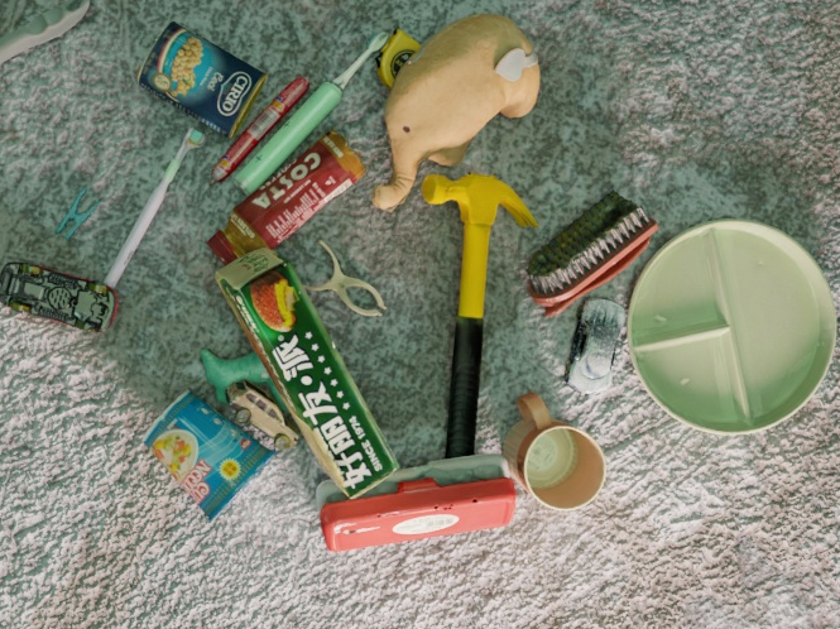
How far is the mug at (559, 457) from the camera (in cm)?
118.1
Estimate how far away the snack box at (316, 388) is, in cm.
113.1
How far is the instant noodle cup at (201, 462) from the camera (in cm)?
116.4
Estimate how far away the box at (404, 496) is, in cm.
119.3
